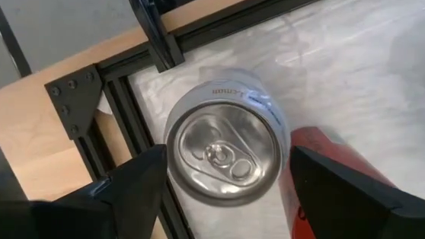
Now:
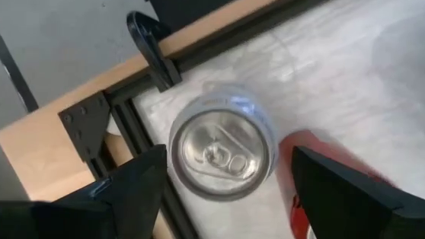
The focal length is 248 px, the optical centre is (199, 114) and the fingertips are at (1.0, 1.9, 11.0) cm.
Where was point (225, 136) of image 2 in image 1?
[231, 133]
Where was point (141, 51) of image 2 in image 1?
[140, 23]
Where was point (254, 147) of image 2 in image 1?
[262, 149]
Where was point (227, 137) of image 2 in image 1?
[233, 134]
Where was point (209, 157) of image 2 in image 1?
[210, 155]
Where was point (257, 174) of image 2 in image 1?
[262, 180]
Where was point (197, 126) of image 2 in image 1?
[200, 118]
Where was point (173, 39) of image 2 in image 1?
[177, 14]
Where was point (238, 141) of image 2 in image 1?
[245, 141]
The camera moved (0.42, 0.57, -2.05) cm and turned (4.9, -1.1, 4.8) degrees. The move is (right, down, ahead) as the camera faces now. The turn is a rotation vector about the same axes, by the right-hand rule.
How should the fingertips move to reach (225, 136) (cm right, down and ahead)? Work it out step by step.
In image 1: (231, 133)
Lens distortion: small
Corrected for the turn = (231, 133) rotated by (-4.9, 1.1, -4.8) degrees = (239, 152)
Disparity in y = 152 - 136 = 16 px
Pixels from centre = 152 - 114 = 38 px
Depth = (focal length · move down - pixels from centre · move ahead) / disparity = (248 · 0.57 - 38 · (-2.05)) / 16 = (141.36 - (-77.9)) / 16 = 219.26 / 16 = 13.7 cm
Right of the camera = (x - centre x) · depth / focal length = (225 - 199) · 13.7 / 248 = 1.4 cm
Down from the camera = (y - centre y) · depth / focal length = (136 - 114) · 13.7 / 248 = 1.2 cm
Offset = (right, down, depth) - fingertips = (1.4, 1.2, 13.7) - (1.0, 1.9, 11.0) = (0.4, -0.7, 2.7) cm
Between the fingers? no
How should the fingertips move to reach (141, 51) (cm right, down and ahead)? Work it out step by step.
In image 1: (140, 23)
Lens distortion: small
Corrected for the turn = (140, 23) rotated by (-4.9, 1.1, -4.8) degrees = (140, 52)
Disparity in x = 140 - 141 = -1 px, too small to triangulate
Depth ≈ 22.8 cm
Right of the camera = (x - centre x) · depth / focal length = (141 - 199) · 22.8 / 248 = -5.3 cm
Down from the camera = (y - centre y) · depth / focal length = (51 - 114) · 22.8 / 248 = -5.8 cm
Offset = (right, down, depth) - fingertips = (-5.3, -5.8, 22.8) - (1.0, 1.9, 11.0) = (-6.3, -7.7, 11.8) cm
Between the fingers? no
